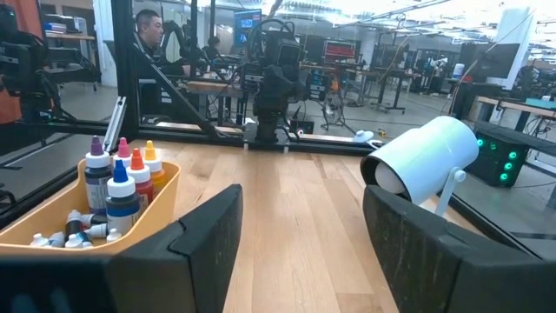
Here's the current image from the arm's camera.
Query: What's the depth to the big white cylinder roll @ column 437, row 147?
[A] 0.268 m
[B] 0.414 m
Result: [B]
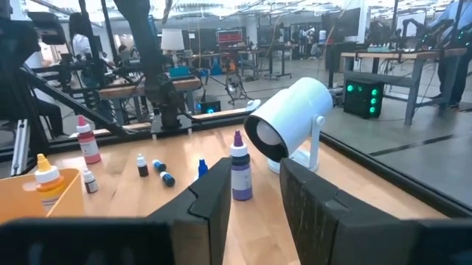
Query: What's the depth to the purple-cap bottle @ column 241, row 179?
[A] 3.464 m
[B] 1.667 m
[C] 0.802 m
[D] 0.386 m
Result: [D]
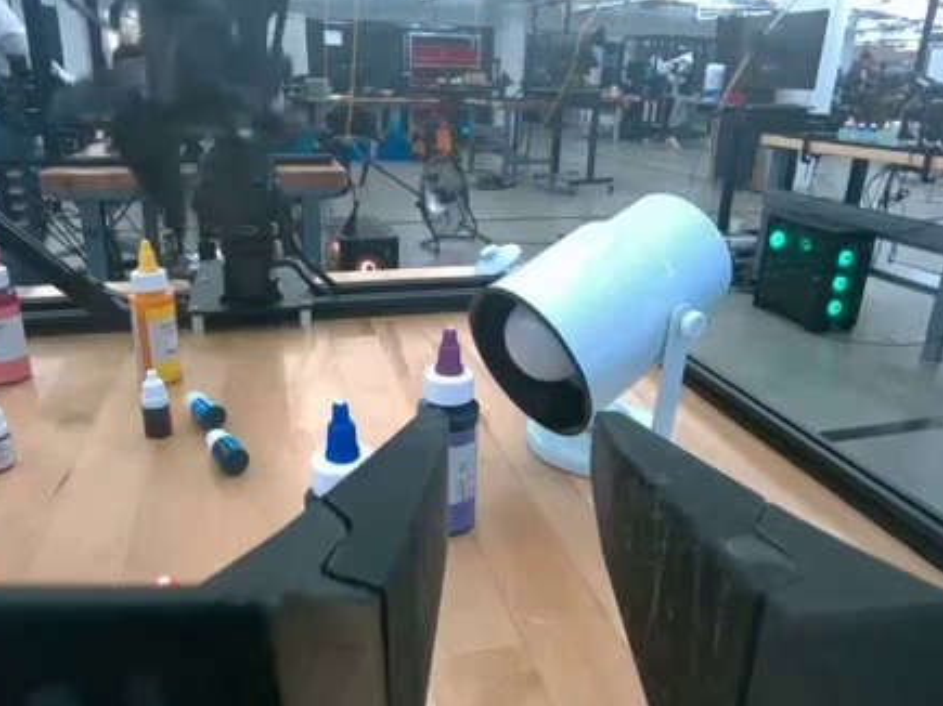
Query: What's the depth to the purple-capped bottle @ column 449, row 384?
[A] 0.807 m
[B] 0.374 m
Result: [B]
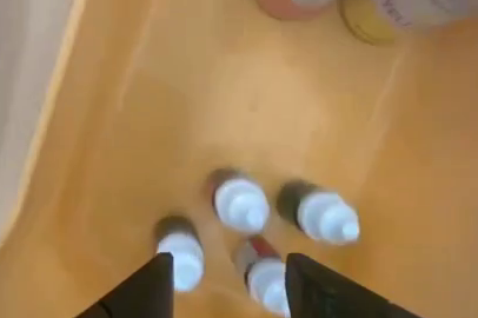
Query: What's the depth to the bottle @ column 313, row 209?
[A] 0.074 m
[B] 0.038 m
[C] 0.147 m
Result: [C]
